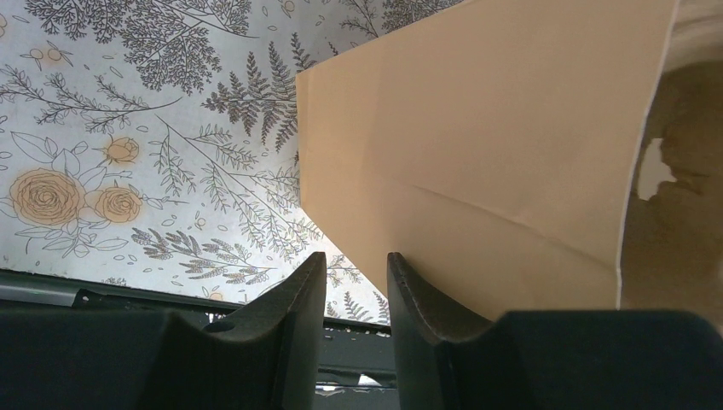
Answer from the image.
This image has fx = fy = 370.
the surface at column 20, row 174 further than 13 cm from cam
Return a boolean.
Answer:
true
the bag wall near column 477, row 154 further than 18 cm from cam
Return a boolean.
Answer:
false
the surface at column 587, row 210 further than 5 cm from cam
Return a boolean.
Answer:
true
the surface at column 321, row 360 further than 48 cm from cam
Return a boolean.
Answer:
false
